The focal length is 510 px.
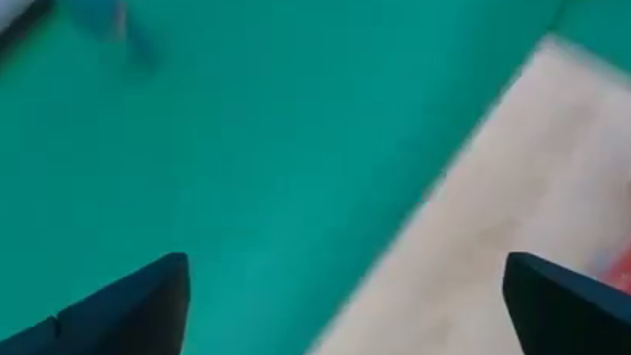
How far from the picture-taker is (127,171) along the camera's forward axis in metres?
0.469

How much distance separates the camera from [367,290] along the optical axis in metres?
0.378

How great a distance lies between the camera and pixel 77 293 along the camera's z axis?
42.9 centimetres

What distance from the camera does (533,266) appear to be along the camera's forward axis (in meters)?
0.098

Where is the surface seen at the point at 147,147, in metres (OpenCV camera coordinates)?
(-0.160, -0.028, 0.477)

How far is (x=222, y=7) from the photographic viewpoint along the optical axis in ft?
1.757

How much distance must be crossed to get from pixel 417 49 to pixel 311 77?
111 mm

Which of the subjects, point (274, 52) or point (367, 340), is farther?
point (274, 52)

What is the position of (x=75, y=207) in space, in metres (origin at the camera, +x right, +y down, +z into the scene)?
(-0.221, 0.027, 0.458)

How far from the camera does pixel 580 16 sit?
0.521 metres

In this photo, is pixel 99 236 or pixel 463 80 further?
pixel 463 80

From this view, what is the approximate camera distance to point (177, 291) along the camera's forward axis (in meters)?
0.095

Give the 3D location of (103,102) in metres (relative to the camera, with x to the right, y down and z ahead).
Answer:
(-0.211, -0.074, 0.496)

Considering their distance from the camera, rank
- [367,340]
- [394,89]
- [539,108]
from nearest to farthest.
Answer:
[367,340] < [539,108] < [394,89]

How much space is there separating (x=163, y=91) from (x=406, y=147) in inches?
9.61

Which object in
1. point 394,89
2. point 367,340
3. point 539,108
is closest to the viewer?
point 367,340

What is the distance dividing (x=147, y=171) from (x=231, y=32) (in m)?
0.170

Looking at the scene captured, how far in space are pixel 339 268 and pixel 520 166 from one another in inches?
6.68

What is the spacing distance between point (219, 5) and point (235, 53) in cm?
6.5

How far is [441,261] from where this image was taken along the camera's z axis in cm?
38.5

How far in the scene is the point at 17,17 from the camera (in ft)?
1.750

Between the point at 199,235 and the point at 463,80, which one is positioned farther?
the point at 463,80

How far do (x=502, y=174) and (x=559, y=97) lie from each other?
9.1 centimetres
